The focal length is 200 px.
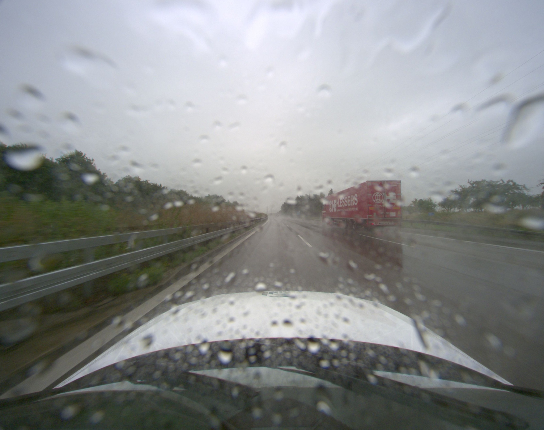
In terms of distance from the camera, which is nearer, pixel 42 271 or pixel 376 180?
pixel 42 271

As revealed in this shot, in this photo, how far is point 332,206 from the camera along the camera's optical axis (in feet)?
83.7

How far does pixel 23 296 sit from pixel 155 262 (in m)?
3.44

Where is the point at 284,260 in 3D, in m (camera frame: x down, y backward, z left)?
(1.53, -6.77, -0.29)

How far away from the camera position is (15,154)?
2399cm

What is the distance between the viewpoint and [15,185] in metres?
24.2

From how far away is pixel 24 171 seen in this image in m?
24.0

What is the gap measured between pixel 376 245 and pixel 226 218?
35.4 ft

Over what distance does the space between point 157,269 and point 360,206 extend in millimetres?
13471

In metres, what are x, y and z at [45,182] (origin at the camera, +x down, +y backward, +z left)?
(-4.05, -26.64, 30.20)

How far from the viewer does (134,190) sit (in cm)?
4151

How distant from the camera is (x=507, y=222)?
49.6 feet

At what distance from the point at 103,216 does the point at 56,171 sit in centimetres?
3223

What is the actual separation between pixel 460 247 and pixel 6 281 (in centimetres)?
1280

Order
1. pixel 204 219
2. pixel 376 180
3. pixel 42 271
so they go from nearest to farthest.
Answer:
pixel 42 271 < pixel 204 219 < pixel 376 180

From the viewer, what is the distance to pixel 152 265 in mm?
5233

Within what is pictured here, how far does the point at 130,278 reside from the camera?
440 centimetres

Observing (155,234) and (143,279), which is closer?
(143,279)

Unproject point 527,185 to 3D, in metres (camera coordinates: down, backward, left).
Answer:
(-4.07, -29.42, -36.34)

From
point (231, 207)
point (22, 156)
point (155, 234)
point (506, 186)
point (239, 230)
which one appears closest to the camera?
point (155, 234)

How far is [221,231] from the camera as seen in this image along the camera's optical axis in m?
11.9

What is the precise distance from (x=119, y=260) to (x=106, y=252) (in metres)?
1.36

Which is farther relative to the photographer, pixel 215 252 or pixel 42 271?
pixel 215 252
